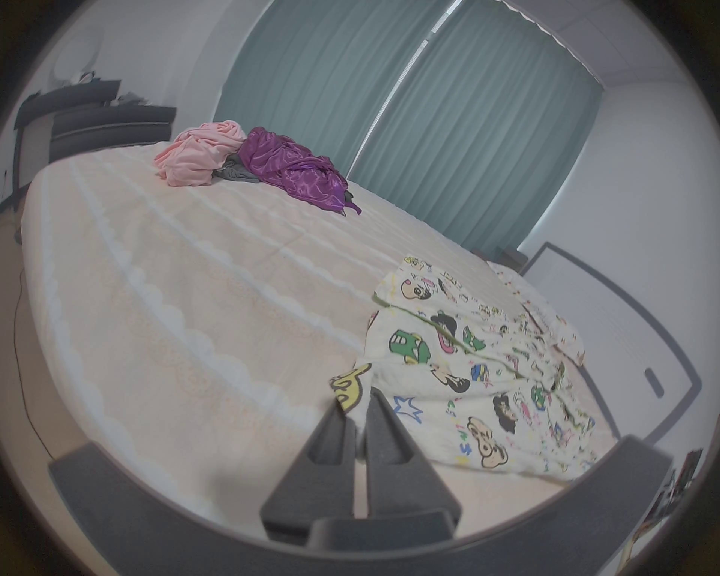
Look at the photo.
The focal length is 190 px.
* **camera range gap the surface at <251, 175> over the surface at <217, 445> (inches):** 12.5
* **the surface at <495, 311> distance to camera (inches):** 15.3
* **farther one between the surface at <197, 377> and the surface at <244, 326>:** surface at <244, 326>
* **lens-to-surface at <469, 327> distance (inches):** 9.7
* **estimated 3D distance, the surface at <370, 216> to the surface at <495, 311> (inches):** 17.5
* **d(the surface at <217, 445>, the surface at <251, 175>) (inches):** 19.8
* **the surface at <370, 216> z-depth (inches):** 23.4
